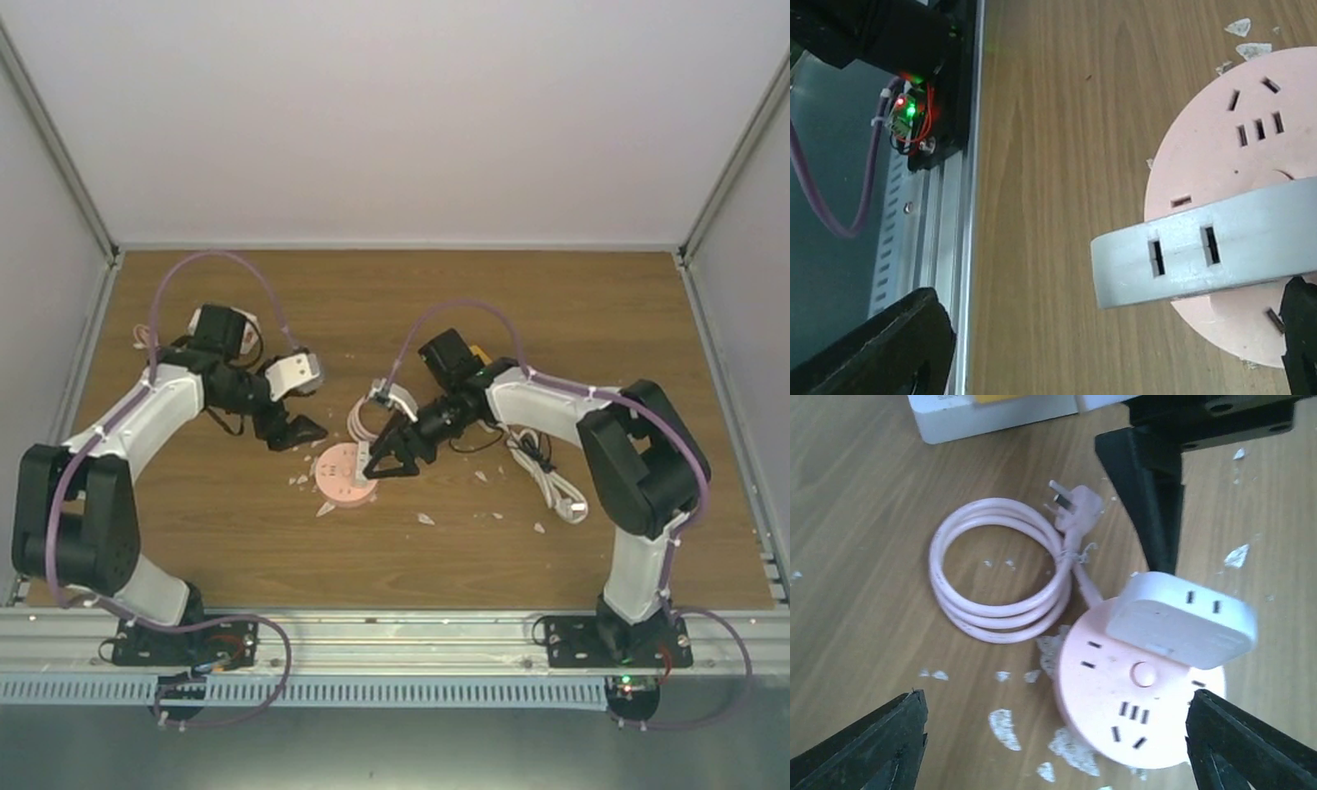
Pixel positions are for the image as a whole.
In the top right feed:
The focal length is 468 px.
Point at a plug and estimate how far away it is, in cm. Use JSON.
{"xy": [1246, 240], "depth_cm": 8.6}
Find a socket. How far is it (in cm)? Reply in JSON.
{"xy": [1304, 145], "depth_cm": 14.2}
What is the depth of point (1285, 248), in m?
0.082
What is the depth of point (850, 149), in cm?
48.9
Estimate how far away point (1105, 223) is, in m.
0.225
